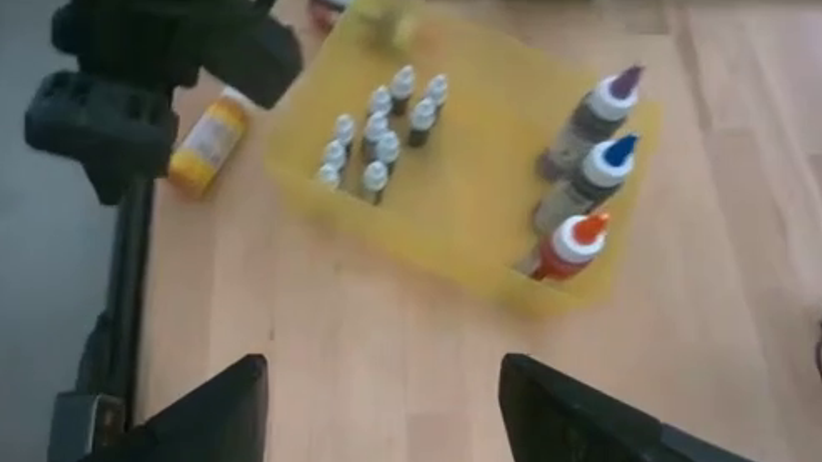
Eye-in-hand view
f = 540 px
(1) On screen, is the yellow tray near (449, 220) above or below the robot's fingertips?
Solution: Above
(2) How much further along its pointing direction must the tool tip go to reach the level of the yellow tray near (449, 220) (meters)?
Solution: 0.33 meters
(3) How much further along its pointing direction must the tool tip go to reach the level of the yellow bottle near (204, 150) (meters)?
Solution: 0.33 meters
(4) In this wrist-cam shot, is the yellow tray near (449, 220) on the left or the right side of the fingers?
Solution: Right
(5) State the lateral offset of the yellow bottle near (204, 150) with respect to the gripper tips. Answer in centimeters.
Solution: Left: 11 centimeters
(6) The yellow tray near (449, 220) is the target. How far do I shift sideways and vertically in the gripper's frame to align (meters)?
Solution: Right: 0.08 meters, then down: 0.04 meters
